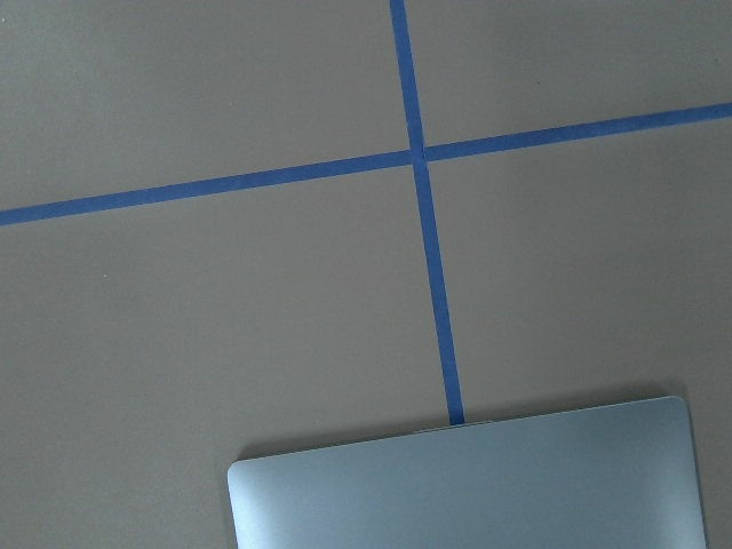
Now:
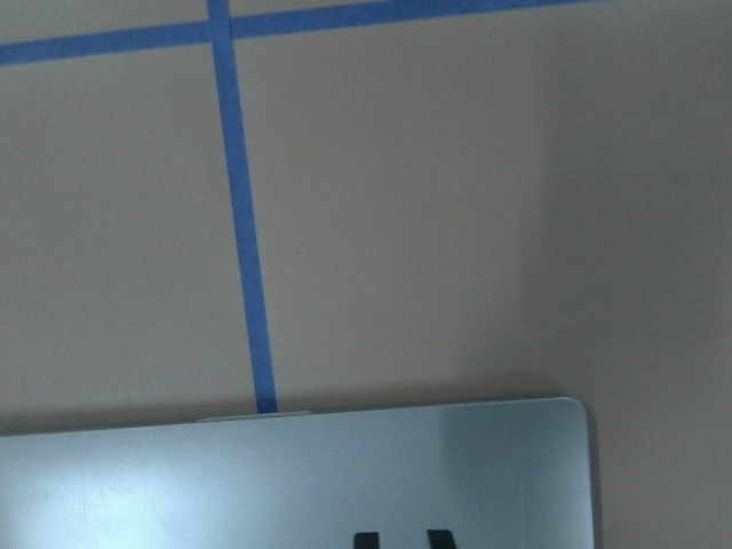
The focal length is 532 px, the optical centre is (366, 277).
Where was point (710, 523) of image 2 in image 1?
out of view
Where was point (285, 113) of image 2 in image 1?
[464, 209]
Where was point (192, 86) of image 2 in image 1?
[399, 194]
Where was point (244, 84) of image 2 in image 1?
[435, 191]
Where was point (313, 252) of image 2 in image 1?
[487, 304]
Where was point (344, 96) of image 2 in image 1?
[505, 196]
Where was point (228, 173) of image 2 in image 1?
[425, 252]
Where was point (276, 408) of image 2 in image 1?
[463, 420]
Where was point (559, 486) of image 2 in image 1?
[673, 464]
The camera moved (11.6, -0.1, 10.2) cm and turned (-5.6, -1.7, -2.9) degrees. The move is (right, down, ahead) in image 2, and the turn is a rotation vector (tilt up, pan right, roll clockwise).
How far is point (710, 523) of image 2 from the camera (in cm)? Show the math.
Same point in image 1: out of view, so can't triangulate
Depth: about 25.6 cm
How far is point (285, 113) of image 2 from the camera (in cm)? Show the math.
Same point in image 1: (464, 209)
Lens distortion: small
Without the rotation = (464, 209) rotated by (5.6, 1.7, 2.9) degrees = (487, 160)
Parallax in x = 487 - 285 = 202 px
Pixels from centre = 487 - 366 = 121 px
Depth = (focal length * move right - pixels from centre * move ahead) / parallax = (532 * 11.6 - 121 * 10.2) / 202 = (6171.2 - 1234.2) / 202 = 4937 / 202 = 24.4 cm
